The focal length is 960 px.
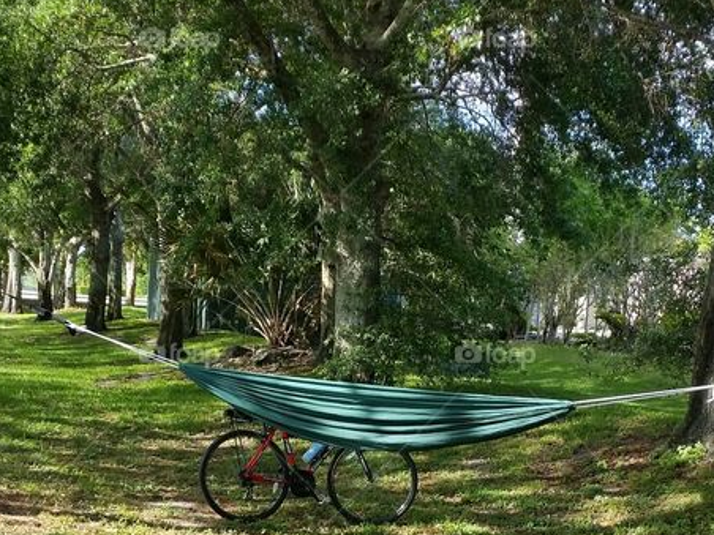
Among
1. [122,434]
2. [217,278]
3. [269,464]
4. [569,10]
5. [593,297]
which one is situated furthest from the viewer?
[593,297]

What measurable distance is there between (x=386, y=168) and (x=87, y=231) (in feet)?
41.2

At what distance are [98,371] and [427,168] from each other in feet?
21.8

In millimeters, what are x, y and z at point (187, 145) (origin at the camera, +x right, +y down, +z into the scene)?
(-1517, -1100, 8979)

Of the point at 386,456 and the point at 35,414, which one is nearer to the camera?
the point at 386,456

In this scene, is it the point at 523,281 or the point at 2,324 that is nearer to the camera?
the point at 523,281

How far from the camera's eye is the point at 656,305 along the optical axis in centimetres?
919

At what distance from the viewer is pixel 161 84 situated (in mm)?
8215

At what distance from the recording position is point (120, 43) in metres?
10.3

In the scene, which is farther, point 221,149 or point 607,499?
point 221,149

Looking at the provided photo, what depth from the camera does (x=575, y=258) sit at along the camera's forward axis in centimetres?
1761

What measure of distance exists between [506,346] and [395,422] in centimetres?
622

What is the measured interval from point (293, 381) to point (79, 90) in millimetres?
7541

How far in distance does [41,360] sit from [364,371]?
748 cm

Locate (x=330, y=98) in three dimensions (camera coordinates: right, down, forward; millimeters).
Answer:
(-190, -1308, 7555)

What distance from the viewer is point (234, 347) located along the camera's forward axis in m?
14.6

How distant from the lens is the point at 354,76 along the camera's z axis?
298 inches

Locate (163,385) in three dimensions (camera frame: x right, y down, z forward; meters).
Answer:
(-2.22, 1.38, 11.48)

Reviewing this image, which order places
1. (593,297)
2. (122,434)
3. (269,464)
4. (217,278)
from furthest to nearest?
1. (593,297)
2. (217,278)
3. (122,434)
4. (269,464)

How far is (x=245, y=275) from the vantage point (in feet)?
42.9

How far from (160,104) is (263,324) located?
6.72 meters

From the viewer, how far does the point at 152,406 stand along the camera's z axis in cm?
980

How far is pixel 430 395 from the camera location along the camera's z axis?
4138mm
